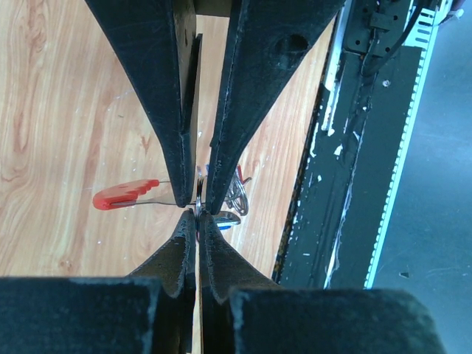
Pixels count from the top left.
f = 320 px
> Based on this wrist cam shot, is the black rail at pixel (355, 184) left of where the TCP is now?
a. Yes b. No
b
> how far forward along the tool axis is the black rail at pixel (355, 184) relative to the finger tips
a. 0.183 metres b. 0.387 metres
a
